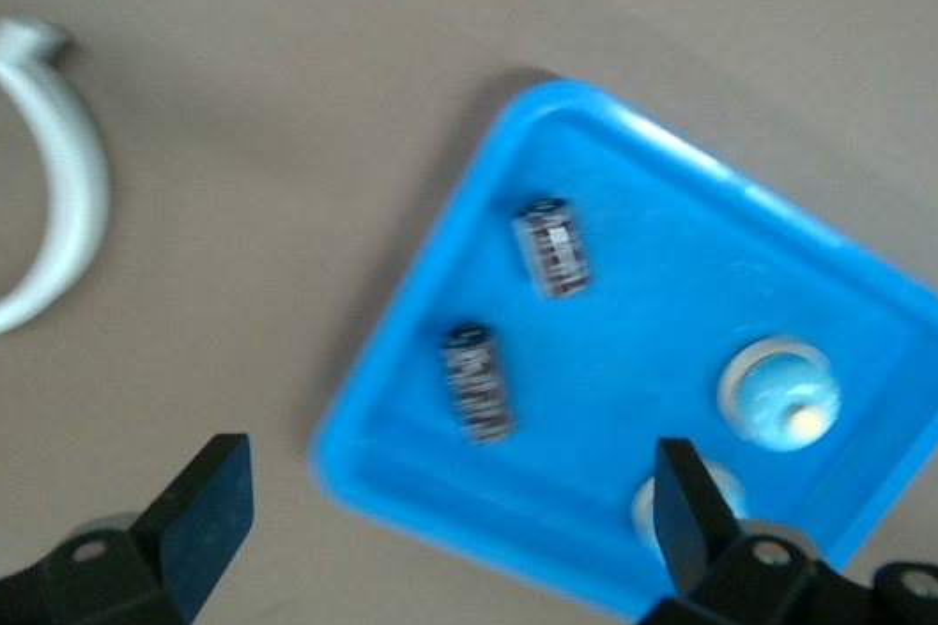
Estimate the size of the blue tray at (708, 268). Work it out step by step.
Real span ≈ 26.2 cm
Edge pixels: (546, 585), (772, 194)
Span in the image = √((772 − 546)² + (585 − 194)²) = 452 px
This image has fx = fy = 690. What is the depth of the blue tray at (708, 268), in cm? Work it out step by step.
Depth = focal length × real span / span in the image = 690 × 26.2 / 452 = 40.0 cm
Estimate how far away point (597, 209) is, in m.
0.376
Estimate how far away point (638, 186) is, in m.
0.375
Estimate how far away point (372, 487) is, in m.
0.380
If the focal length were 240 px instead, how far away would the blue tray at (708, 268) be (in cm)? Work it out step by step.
Depth = focal length × real span / span in the image = 240 × 26.2 / 452 = 13.9 cm
